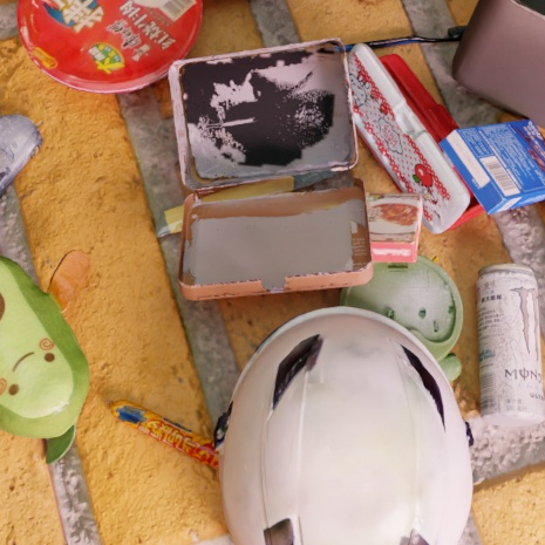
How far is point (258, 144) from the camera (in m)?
0.97
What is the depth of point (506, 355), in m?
0.99
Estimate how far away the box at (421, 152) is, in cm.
108.2
